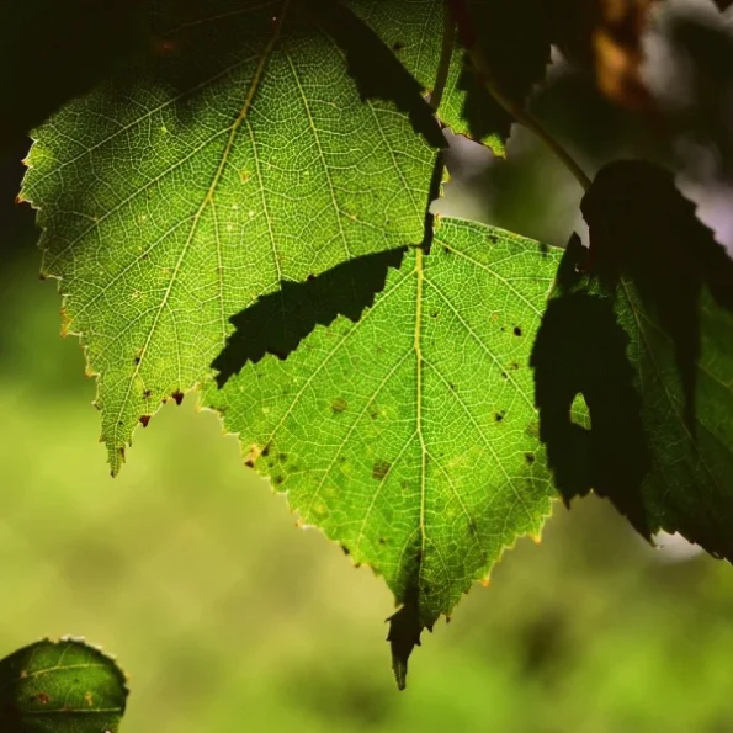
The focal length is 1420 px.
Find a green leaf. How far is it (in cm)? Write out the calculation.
Location: (412, 419)
Edges: (400, 681), (471, 223)
Span in the image = √((471 − 400)² + (681 − 223)²) = 463 px
True span ≈ 4.5 cm
Distance from the camera = focal length × true span / span in the image = 1420 × 4.5 / 463 = 13.8 cm
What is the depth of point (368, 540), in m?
0.138
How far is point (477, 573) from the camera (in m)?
0.136
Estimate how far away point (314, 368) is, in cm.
13.5
